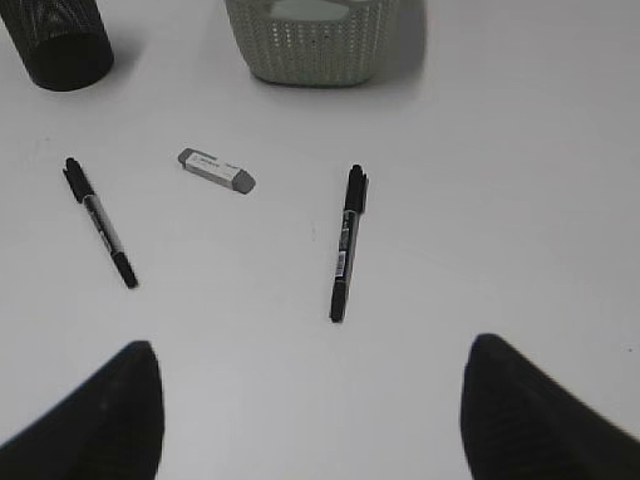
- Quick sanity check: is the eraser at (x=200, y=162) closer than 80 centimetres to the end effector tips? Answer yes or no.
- Yes.
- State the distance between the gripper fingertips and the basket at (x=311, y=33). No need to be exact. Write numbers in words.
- Forty-two centimetres.
